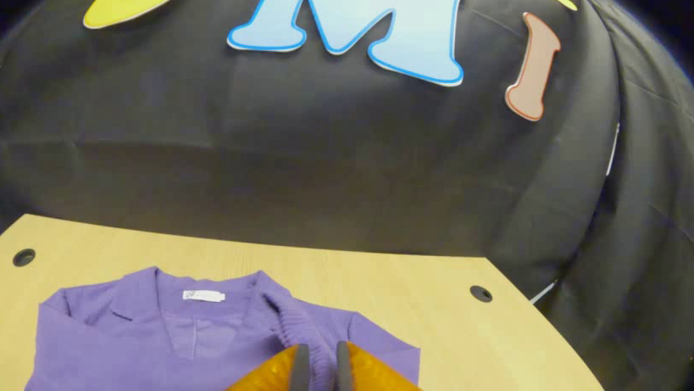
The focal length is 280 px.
Input: Which of these is closer to the viewer: point (548,191) or point (247,204)?
Output: point (247,204)
Input: For this photo, is point (480,203) or point (102,167) closer to the camera?
Output: point (102,167)
Input: Estimate the distance from the camera to point (536,152).
Output: about 53.9cm
Input: How far away does point (136,135) sit from the point where this was shot?
Output: about 37.9cm
Input: Say the depth of point (193,157).
Output: about 42.1cm
